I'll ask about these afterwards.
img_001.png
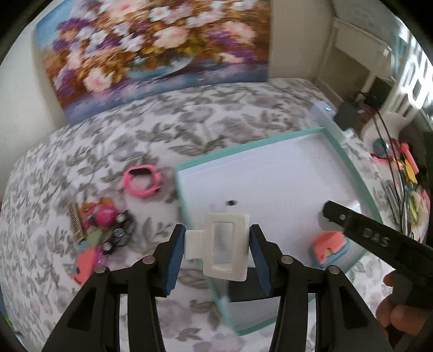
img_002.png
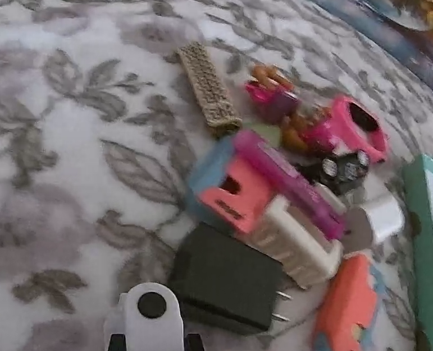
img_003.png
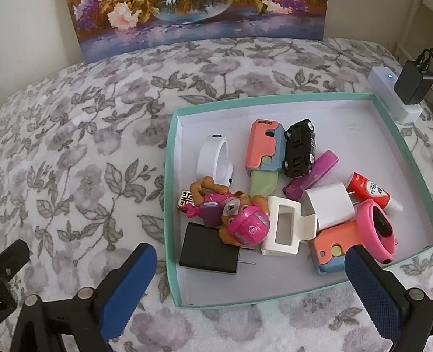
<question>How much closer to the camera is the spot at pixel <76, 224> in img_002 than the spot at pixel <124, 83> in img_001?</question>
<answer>14.1 cm</answer>
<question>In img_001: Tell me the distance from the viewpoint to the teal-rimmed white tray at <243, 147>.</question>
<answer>24.0 cm</answer>
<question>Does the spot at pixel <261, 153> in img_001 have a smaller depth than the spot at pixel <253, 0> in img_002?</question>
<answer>yes</answer>
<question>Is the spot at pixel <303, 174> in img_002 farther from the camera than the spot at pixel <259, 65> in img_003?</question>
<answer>no</answer>
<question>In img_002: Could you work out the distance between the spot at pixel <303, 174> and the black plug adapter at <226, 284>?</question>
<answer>9.7 cm</answer>
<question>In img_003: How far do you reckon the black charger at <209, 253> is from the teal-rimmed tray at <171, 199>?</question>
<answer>7.3 cm</answer>
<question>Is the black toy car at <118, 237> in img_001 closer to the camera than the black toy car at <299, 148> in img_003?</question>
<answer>yes</answer>
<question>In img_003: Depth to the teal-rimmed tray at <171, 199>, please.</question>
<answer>23.3 cm</answer>
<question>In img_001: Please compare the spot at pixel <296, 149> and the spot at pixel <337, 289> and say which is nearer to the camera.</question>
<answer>the spot at pixel <337, 289></answer>
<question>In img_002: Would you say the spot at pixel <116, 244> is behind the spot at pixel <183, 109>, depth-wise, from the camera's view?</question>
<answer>no</answer>
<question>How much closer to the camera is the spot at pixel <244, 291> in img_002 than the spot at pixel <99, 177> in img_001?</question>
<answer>9.6 cm</answer>
